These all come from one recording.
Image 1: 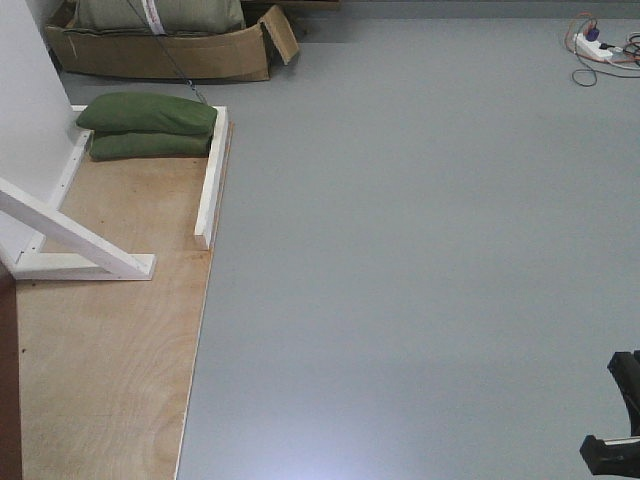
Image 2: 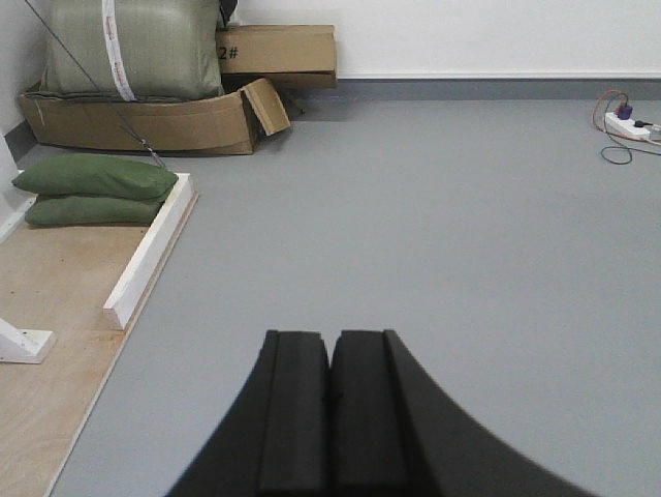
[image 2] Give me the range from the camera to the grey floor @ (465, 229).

about 5 ft

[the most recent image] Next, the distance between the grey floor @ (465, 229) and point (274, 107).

about 3 ft

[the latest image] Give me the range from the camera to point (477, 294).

about 5 ft

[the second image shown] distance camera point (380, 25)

about 8 ft

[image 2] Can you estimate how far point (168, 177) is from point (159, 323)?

about 2 ft

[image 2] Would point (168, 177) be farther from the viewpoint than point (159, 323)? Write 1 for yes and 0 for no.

1

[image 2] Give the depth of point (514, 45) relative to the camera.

about 8 ft

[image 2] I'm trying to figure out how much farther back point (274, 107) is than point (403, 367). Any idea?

about 7 ft

